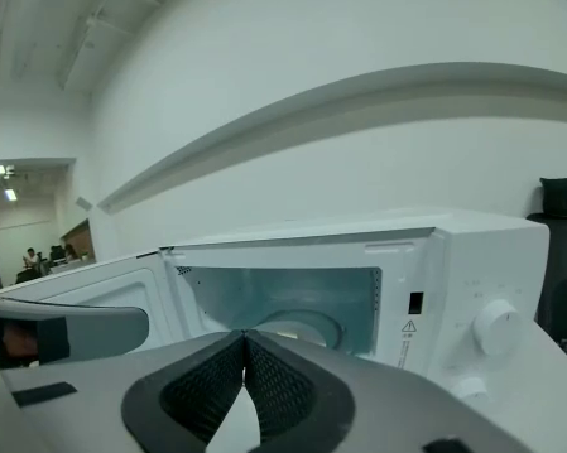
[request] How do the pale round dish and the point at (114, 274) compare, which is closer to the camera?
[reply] point at (114, 274)
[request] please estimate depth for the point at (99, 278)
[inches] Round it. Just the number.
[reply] 6
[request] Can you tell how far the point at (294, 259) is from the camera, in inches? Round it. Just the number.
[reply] 8
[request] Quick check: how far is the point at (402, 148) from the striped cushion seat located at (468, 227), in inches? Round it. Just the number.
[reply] No striped cushion seat in this image.
